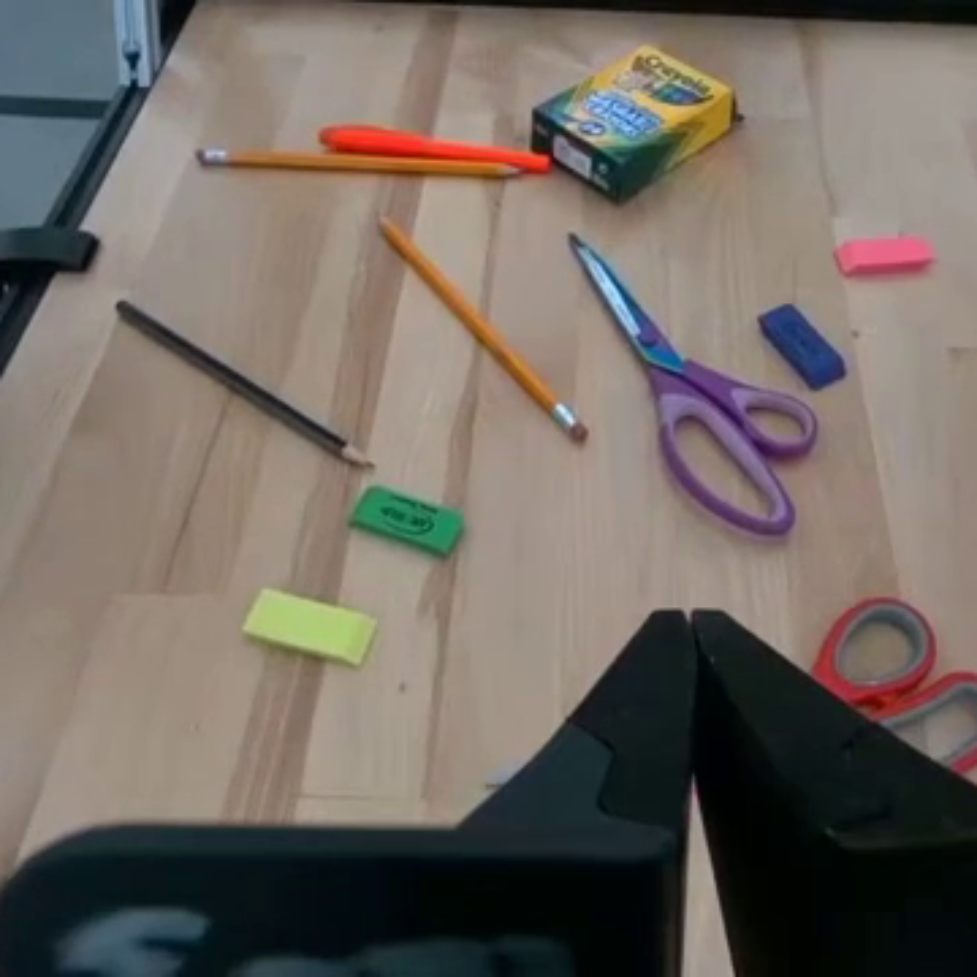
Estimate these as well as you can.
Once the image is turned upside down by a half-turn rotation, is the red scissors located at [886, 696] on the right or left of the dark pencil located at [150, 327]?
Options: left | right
left
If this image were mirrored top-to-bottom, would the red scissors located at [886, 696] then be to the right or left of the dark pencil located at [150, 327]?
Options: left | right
right
